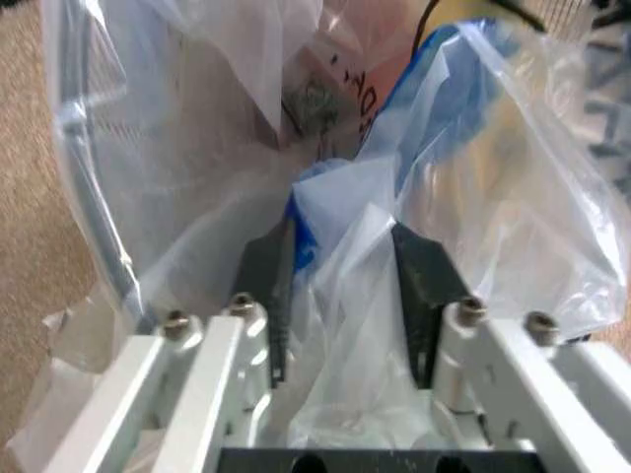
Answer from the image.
Prompt: Estimate how far from the lens point x=26, y=106 is. Round it. Reply in plain English.
Response: Depth: 36 cm.

Prompt: Camera distance of point x=18, y=349? Round it. Reply in plain English.
Response: The camera is 34 cm from point x=18, y=349.

Prompt: Depth estimate for point x=34, y=67, please. Round it. Reply in plain English.
Response: 36 cm or so.

Prompt: How far does point x=16, y=144 lie from the point of view of this shot? Round it. Reply in plain English.
Response: 35 cm from the camera.

Prompt: distance camera point x=31, y=88
Round it. Reply in plain English.
Response: I'd estimate 36 cm.

Prompt: Estimate the real-world distance between point x=18, y=349 and point x=36, y=367. Round it. Reply in plain English.
Response: Around 2 cm, point to point.

Prompt: Taking 60 cm as the threshold, is point x=36, y=367 beyond it from the camera? Return a boolean.
Response: false

